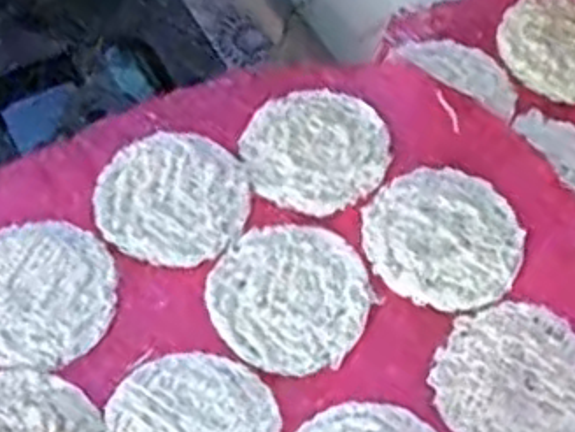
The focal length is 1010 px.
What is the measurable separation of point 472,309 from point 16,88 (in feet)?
2.732

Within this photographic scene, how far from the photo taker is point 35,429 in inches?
18.23

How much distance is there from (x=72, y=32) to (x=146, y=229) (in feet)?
2.461

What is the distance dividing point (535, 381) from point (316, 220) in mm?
139

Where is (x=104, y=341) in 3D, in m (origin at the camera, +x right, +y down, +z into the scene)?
(-0.089, 0.061, 0.492)

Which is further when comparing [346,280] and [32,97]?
[32,97]

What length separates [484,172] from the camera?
0.546m

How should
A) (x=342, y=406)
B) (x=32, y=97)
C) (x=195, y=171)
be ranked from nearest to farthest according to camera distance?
(x=342, y=406), (x=195, y=171), (x=32, y=97)

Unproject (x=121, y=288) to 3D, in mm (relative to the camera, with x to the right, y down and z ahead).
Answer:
(-82, 36, 506)

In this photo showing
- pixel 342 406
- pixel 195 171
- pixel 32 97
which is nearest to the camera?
pixel 342 406

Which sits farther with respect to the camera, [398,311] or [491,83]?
[491,83]

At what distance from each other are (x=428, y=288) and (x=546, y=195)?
90mm

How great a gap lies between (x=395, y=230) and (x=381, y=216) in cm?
1.1

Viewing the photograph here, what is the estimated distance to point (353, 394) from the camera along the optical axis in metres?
0.485

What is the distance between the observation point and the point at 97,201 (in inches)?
21.05

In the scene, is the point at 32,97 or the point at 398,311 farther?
the point at 32,97

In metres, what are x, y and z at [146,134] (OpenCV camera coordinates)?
(-0.078, -0.045, 0.566)

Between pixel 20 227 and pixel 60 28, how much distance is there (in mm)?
734

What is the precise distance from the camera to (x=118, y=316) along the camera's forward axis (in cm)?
49.8

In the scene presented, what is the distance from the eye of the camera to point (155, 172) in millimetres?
543

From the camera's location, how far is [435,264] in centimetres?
51.3

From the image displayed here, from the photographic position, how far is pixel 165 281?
51.1cm

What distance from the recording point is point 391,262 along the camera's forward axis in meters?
0.513
